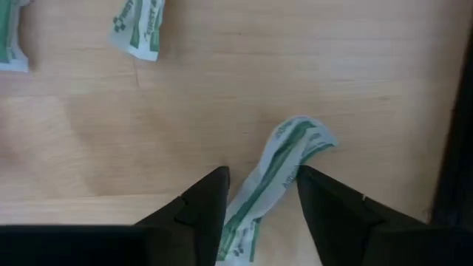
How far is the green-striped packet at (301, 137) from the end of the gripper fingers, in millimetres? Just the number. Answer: 25
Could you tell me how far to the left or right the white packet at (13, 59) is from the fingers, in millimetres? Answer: 93 left
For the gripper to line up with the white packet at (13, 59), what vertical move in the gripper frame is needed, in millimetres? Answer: 51 up
